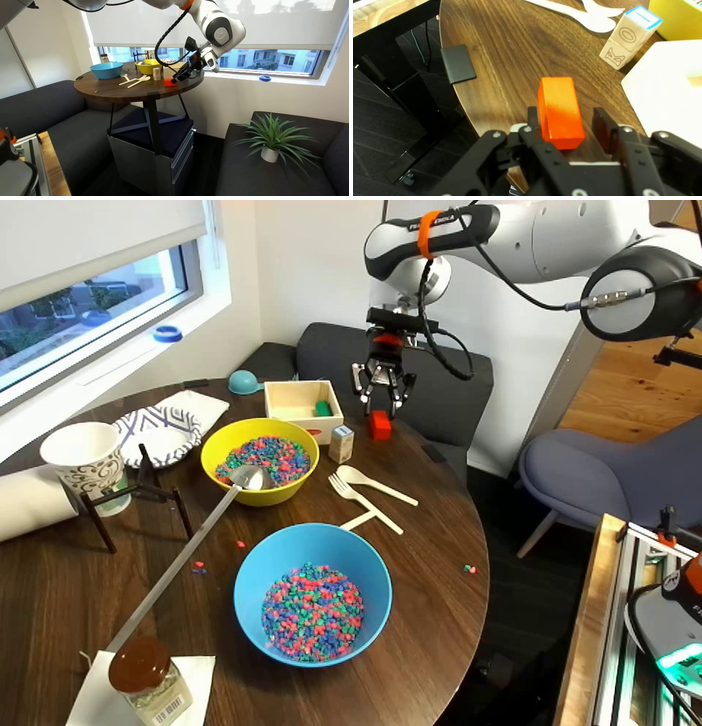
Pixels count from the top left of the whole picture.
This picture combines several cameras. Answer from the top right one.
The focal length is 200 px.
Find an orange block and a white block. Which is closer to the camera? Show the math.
Orange block: pixel (558, 100), depth ≈ 17.1 cm
White block: pixel (630, 36), depth ≈ 20.4 cm
Comparison: 17.1 < 20.4
Closer to the camera: orange block
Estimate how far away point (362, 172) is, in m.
1.06
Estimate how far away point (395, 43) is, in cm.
55.4
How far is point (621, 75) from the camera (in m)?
0.23
